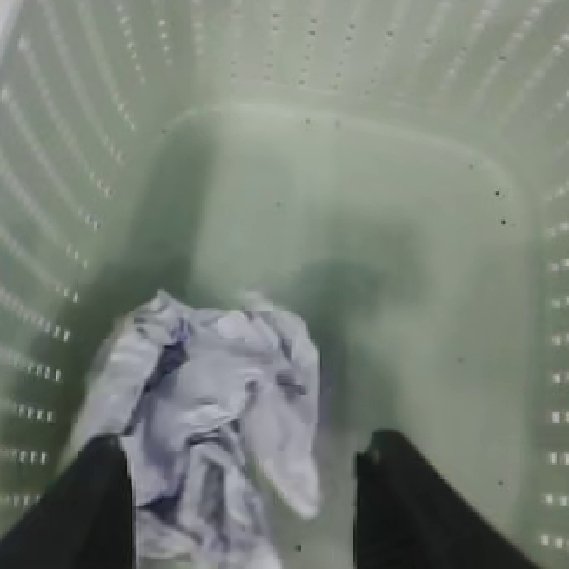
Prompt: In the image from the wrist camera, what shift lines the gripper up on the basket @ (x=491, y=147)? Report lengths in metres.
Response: right 0.075 m; up 0.005 m

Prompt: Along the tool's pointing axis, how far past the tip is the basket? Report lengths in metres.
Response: 0.140 m

